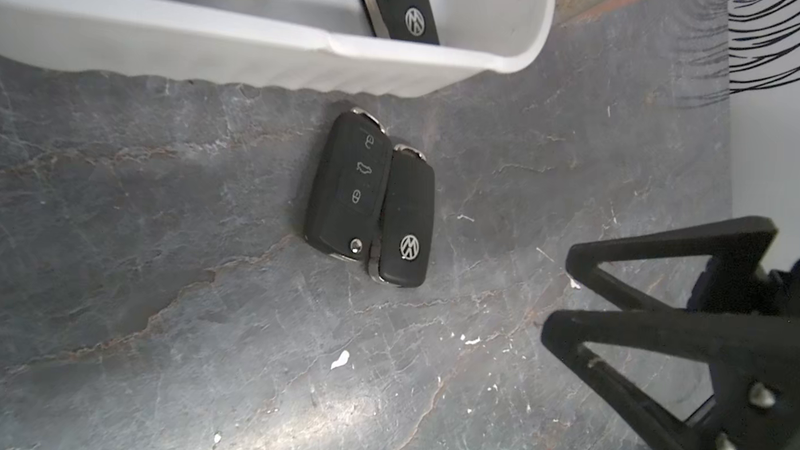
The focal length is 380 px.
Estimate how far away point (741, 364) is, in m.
0.118
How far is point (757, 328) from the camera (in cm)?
11.5
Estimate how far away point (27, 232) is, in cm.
12.9
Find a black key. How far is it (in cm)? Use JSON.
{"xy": [352, 172], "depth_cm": 17.8}
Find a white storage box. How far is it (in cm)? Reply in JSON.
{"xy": [54, 12], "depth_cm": 7.9}
